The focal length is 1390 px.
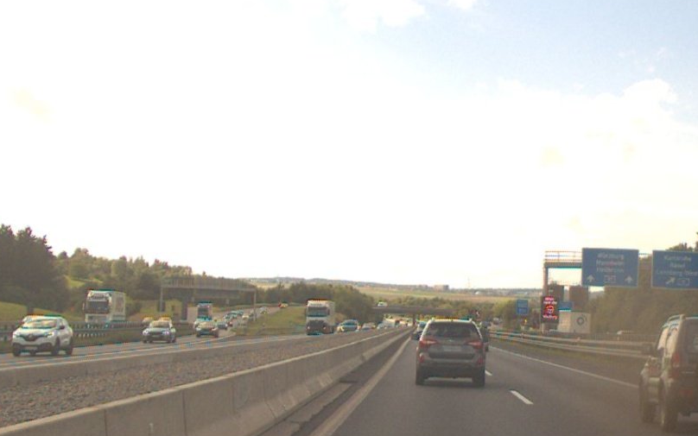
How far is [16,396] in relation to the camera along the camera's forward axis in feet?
51.5

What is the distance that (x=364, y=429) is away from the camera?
21021mm

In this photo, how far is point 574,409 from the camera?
87.9 ft

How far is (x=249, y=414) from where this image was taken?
1949 centimetres

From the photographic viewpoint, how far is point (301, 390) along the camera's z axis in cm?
2689
